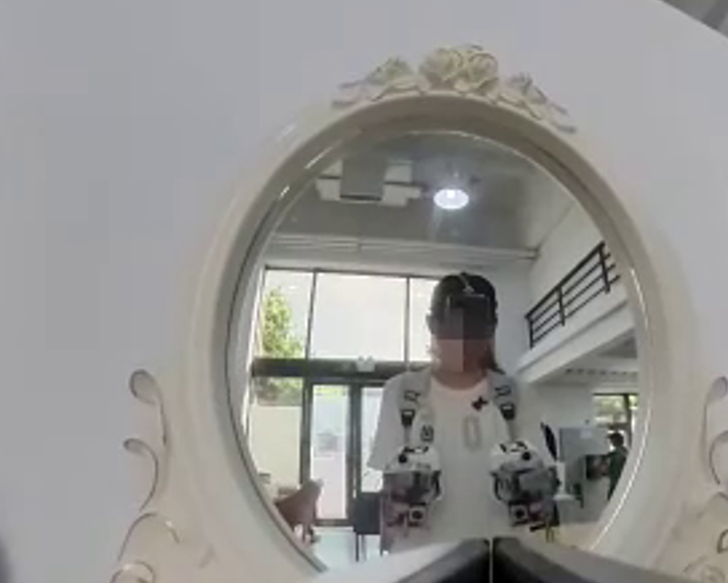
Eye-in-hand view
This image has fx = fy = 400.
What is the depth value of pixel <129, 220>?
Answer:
455 millimeters
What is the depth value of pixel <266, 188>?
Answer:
442 millimeters
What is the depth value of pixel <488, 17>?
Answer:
584 millimeters
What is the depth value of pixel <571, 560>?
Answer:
75 millimeters
